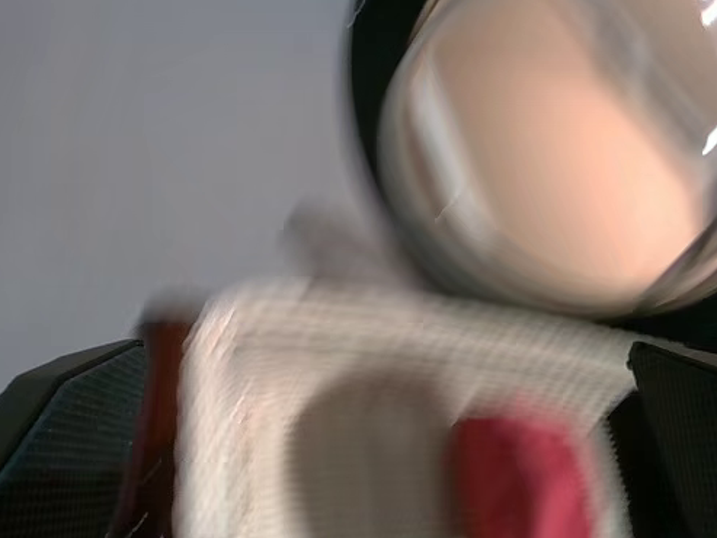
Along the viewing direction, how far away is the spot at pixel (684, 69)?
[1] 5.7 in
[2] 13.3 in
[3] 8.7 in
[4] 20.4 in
2
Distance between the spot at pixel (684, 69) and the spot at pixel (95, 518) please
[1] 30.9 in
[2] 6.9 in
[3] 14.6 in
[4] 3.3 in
3
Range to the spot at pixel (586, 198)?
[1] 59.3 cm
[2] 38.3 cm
2
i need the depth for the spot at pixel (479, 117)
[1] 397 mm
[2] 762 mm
1
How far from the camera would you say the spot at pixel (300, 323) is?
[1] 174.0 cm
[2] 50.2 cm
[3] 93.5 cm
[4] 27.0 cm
4
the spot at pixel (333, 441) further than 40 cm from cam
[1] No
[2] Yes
1
